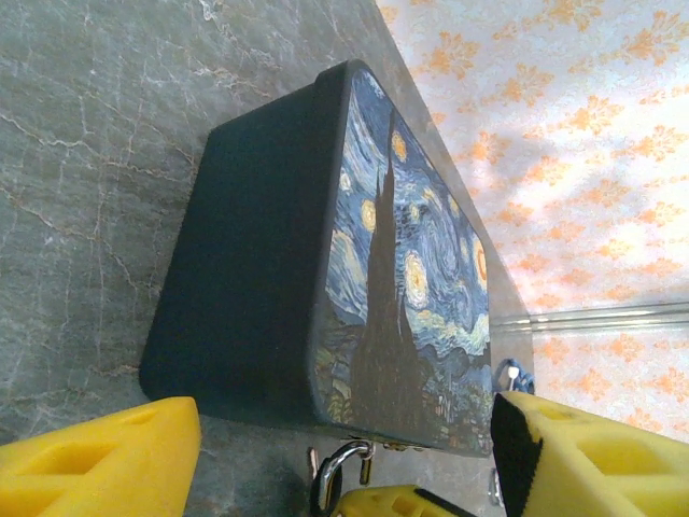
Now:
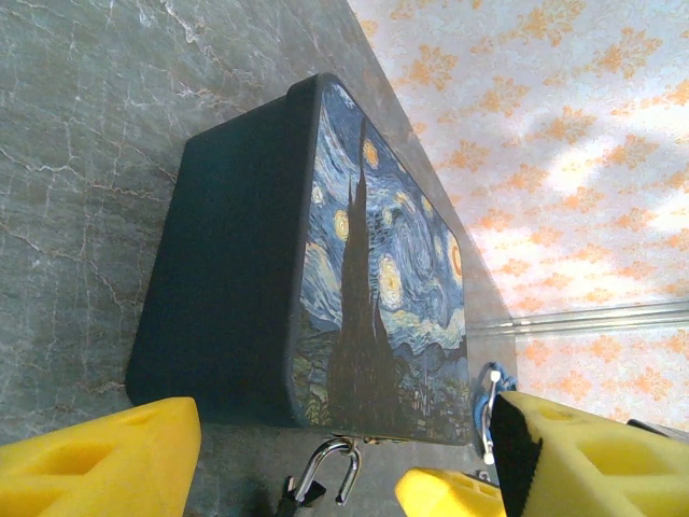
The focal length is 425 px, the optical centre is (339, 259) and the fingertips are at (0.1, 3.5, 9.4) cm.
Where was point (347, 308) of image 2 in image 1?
[372, 302]
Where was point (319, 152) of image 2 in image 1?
[348, 138]
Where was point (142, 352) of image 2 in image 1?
[157, 335]
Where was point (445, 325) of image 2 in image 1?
[469, 330]
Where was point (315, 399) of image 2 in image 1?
[337, 395]
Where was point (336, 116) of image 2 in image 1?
[365, 104]
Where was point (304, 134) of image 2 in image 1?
[332, 119]
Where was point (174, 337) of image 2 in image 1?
[190, 320]
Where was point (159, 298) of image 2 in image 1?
[175, 280]
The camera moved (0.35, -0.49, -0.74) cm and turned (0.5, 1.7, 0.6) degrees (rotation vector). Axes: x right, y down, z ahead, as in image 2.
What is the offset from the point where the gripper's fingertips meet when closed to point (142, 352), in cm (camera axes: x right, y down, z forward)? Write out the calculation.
In image 1: (157, 335)
Lens distortion: small
Corrected for the turn = (157, 335) rotated by (-0.5, -1.7, -0.6) degrees = (142, 342)
Disparity in y = 342 - 352 = -10 px
Pixels from centre = 342 - 259 = 83 px
Depth = (focal length * move down - pixels from centre * move ahead) / disparity = (425 * (-0.49) - 83 * (-0.74)) / (-10) = (-208.25 - (-61.42)) / (-10) = -146.83 / (-10) = 14.7 cm
Right of the camera = (x - centre x) * depth / focal length = (142 - 339) * 14.7 / 425 = -6.8 cm
Down from the camera = (y - centre y) * depth / focal length = (352 - 259) * 14.7 / 425 = 3.2 cm
From the fingertips = (right, down, depth) - fingertips = (-6.8, 3.2, 14.7) - (0.1, 3.5, 9.4) = (-6.9, -0.3, 5.3) cm
Would the fingertips close on that exact spot? no
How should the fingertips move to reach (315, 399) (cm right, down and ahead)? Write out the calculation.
In image 1: (337, 395)
Lens distortion: small
Corrected for the turn = (337, 395) rotated by (-0.5, -1.7, -0.6) degrees = (326, 399)
Disparity in x = 326 - 315 = 11 px
Pixels from centre = 326 - 339 = -13 px
Depth = (focal length * move right - pixels from centre * move ahead) / disparity = (425 * 0.35 - (-13) * (-0.74)) / 11 = (148.75 - 9.62) / 11 = 139.13 / 11 = 12.6 cm
Right of the camera = (x - centre x) * depth / focal length = (315 - 339) * 12.6 / 425 = -0.7 cm
Down from the camera = (y - centre y) * depth / focal length = (399 - 259) * 12.6 / 425 = 4.2 cm
From the fingertips = (right, down, depth) - fingertips = (-0.7, 4.2, 12.6) - (0.1, 3.5, 9.4) = (-0.8, 0.7, 3.2) cm
Would the fingertips close on that exact spot? no
